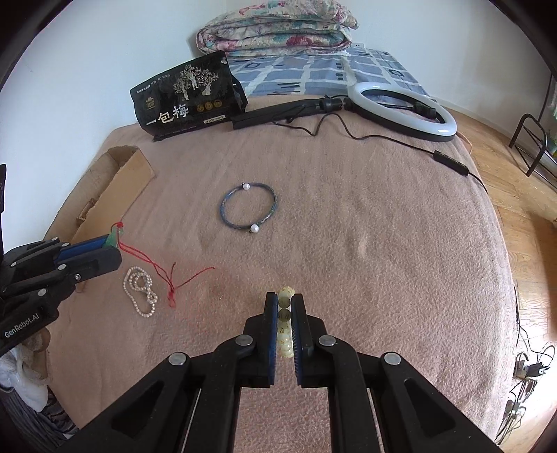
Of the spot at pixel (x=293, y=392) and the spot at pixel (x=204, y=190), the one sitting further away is the spot at pixel (x=204, y=190).
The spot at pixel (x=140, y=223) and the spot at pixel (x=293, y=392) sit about 294 millimetres from each other.
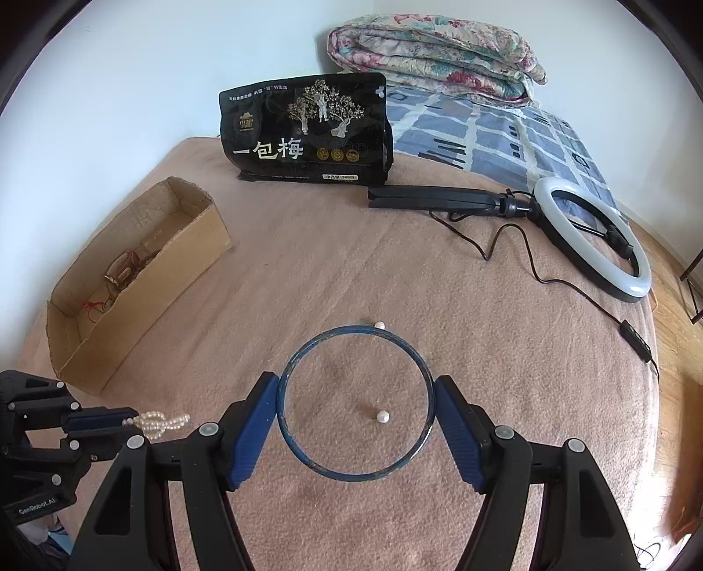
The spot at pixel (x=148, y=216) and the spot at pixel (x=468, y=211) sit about 436 millimetres from each other.
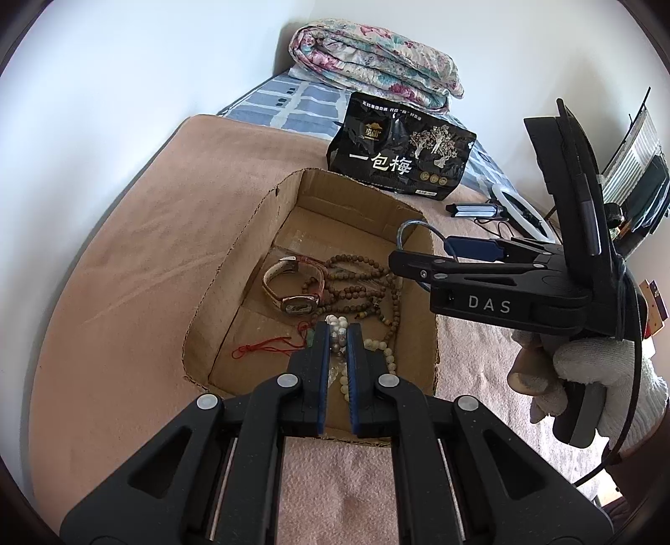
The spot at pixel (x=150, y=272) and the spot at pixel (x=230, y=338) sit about 113 millimetres from each other.
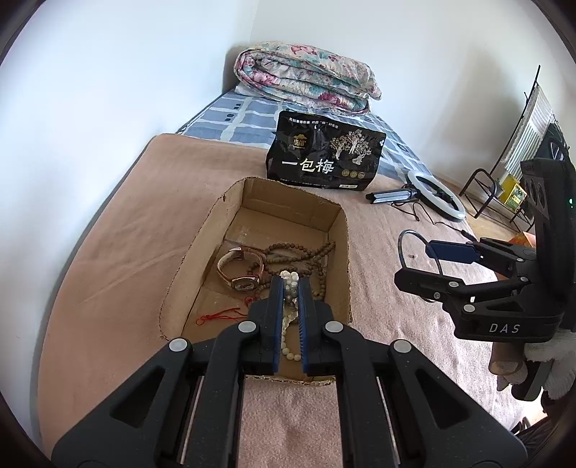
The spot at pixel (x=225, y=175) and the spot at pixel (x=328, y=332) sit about 398 millimetres from each other.
